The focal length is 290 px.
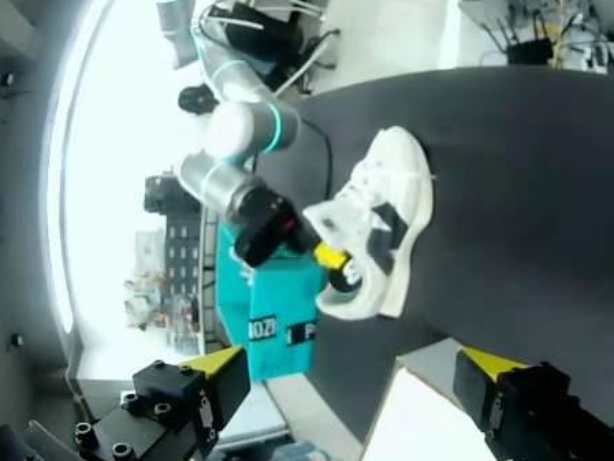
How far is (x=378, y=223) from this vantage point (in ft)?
1.228

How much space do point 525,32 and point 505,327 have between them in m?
1.133

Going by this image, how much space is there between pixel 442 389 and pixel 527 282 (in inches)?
5.82

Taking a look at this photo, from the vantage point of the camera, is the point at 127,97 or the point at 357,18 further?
the point at 127,97

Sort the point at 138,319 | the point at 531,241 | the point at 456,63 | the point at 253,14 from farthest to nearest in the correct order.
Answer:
the point at 138,319 → the point at 253,14 → the point at 456,63 → the point at 531,241

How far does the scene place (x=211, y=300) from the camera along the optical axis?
3.498m

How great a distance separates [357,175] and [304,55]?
2.382 meters

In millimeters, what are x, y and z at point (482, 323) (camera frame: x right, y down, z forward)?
(208, 113, 288)

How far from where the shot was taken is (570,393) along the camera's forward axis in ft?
0.554

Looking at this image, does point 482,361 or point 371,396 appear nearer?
point 482,361

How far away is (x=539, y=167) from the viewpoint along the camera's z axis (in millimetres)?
231

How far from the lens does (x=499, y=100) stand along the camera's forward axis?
271 mm

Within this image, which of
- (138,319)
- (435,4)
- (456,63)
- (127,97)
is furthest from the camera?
(138,319)

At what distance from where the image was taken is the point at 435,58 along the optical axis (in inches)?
46.34

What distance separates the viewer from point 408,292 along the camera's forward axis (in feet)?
1.318

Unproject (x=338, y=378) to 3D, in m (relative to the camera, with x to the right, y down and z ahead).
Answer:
(0.058, 0.313, 0.555)

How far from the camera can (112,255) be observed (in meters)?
2.861

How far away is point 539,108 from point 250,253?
43.0 cm

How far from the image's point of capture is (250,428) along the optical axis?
2.528 m

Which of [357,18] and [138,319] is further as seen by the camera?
[138,319]

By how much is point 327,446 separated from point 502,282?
2.477 metres

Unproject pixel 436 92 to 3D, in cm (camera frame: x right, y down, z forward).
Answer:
(18.4, -20.9, 36.2)

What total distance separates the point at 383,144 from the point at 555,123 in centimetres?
23.4
